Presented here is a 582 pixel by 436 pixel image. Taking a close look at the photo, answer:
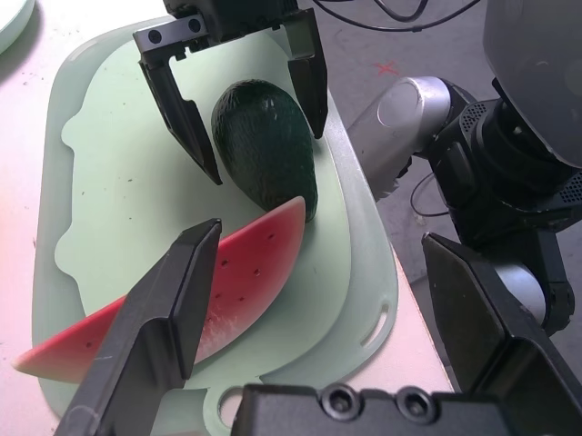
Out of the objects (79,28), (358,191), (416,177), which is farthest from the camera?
(416,177)

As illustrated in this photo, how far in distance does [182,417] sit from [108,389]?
0.14 m

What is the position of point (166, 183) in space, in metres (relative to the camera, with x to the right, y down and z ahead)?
(-0.085, -0.025, 0.247)

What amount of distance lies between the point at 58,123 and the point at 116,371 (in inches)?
10.51

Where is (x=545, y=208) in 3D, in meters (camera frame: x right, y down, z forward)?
(0.269, -0.012, 0.377)

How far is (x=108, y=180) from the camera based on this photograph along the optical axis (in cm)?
24.7

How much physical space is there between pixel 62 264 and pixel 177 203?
7.7cm

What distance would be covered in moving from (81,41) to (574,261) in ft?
4.26

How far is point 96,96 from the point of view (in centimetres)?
27.9

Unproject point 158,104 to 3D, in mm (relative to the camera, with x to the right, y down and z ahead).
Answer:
(-75, -66, 204)

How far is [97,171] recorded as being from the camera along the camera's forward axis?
0.25 metres

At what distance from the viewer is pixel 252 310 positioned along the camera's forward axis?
0.595 ft

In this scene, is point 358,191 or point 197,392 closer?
point 197,392

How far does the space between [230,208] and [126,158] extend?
0.283 feet

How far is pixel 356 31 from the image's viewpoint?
143.8 cm

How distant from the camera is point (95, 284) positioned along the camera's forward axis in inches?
8.32

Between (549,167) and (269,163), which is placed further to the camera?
(549,167)

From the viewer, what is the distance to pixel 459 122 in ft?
1.37

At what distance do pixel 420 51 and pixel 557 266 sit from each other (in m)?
1.23

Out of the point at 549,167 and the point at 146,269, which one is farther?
the point at 549,167

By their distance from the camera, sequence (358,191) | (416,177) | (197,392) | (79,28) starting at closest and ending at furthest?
(197,392) → (358,191) → (79,28) → (416,177)

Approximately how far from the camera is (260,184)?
219mm

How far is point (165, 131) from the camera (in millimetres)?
267
